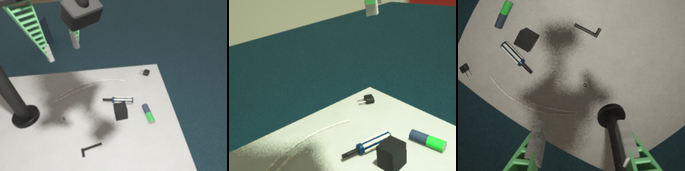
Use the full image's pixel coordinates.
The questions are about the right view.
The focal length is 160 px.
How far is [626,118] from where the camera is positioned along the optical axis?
48.6 cm

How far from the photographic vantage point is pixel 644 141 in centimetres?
54.6

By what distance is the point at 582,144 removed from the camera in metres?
0.552

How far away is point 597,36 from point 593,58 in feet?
0.190

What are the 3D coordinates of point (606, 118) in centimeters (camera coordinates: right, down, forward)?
(10.6, 10.0, 45.3)

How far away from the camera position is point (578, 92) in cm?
44.2

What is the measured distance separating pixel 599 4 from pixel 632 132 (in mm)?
326

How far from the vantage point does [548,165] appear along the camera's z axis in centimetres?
197.8

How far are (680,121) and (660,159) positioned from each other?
197.9 centimetres

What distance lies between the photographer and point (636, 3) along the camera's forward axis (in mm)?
317

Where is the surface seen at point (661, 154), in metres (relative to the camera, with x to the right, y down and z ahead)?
(1.332, 1.005, 1.868)

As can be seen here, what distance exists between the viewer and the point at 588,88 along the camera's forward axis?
0.435 metres

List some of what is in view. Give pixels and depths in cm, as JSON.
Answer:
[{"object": "block", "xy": [526, 39], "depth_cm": 32.4}, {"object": "screwdriver", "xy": [514, 55], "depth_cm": 36.9}, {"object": "hex key", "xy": [588, 31], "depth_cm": 35.1}, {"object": "battery", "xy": [503, 14], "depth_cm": 32.0}, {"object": "plug", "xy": [464, 69], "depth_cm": 39.3}]

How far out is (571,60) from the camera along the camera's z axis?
0.397 metres

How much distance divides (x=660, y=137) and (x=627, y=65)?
36.4 cm
